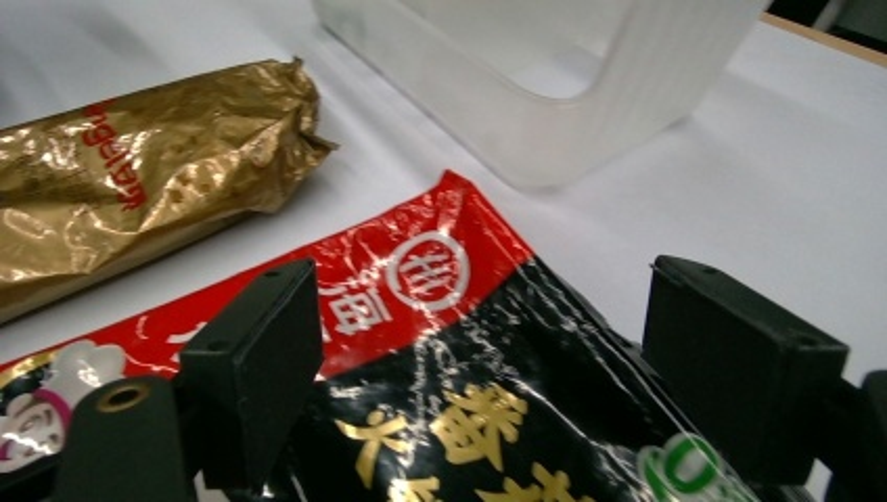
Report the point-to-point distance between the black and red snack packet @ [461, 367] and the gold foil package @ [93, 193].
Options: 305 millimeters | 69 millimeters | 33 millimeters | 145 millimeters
145 millimeters
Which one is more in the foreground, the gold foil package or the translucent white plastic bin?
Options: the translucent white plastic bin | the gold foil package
the gold foil package
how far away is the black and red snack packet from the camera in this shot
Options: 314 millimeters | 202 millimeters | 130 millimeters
130 millimeters
